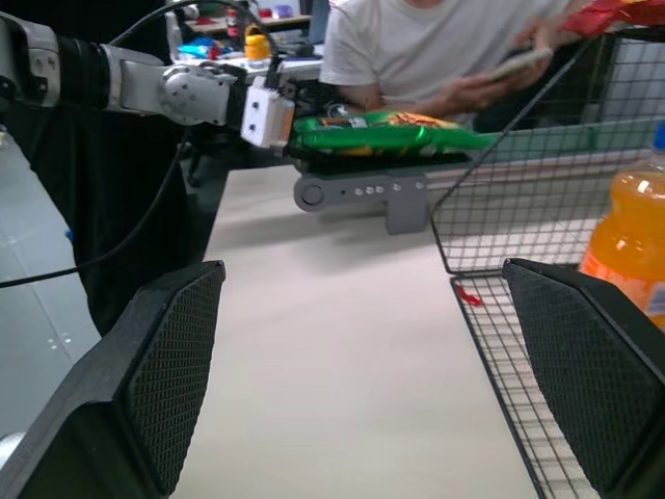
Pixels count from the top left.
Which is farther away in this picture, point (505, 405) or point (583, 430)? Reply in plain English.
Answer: Comparing how far point (505, 405) and point (583, 430) are from the camera, the farther is point (505, 405).
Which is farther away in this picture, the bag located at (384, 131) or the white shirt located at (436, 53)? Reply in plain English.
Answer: Comparing how far the bag located at (384, 131) and the white shirt located at (436, 53) are from the camera, the farther is the white shirt.
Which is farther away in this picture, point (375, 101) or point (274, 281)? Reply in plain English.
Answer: Comparing how far point (375, 101) and point (274, 281) are from the camera, the farther is point (375, 101).
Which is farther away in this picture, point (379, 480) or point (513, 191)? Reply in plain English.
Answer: Comparing how far point (379, 480) and point (513, 191) are from the camera, the farther is point (513, 191).
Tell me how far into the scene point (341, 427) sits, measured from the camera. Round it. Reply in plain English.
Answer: The z-distance from the camera to point (341, 427) is 26 cm.
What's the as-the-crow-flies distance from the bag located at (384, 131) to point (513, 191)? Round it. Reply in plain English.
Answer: Going straight from the bag located at (384, 131) to point (513, 191) covers 16 cm.
